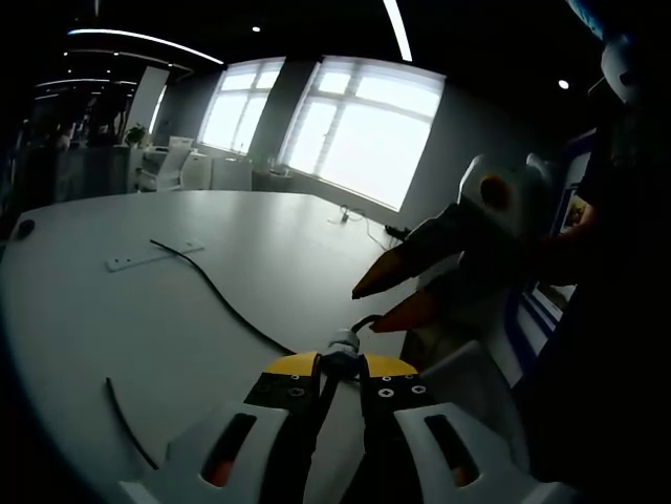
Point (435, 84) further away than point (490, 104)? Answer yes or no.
yes

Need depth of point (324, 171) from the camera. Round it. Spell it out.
two hundred sixty-seven centimetres

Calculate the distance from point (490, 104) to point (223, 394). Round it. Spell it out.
two hundred ninety-two centimetres

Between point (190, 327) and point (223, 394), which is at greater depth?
point (190, 327)

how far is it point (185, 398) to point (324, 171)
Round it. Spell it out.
two hundred seventy-seven centimetres

